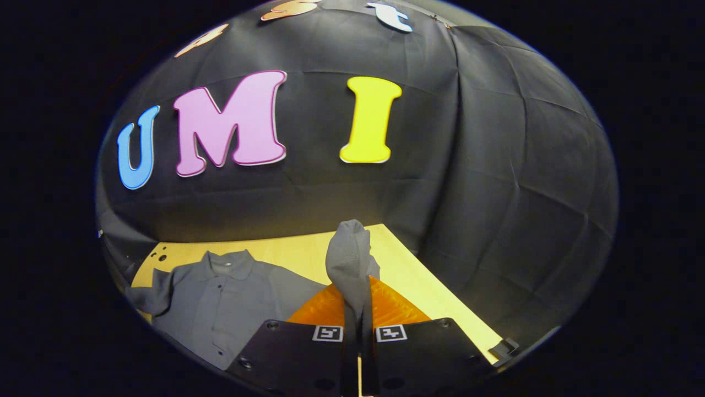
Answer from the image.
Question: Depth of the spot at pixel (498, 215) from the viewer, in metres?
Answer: roughly 0.463 m

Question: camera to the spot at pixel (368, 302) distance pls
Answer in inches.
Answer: roughly 3.7 in

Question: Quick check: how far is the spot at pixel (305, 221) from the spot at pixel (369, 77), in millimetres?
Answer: roughly 521 mm

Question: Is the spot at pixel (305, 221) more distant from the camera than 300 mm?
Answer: yes

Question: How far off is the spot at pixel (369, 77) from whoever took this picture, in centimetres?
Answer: roughly 34.9 cm

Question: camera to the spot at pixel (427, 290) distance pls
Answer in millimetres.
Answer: roughly 358 mm

